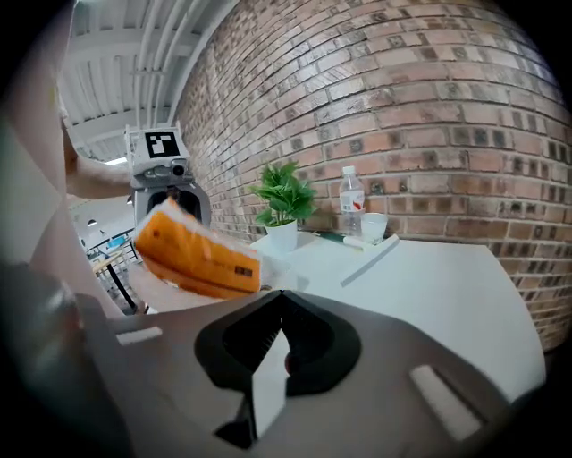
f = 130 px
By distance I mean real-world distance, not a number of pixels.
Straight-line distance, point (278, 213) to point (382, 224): 325 millimetres.
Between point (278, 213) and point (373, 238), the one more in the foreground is point (373, 238).
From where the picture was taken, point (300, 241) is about 503 millimetres away.
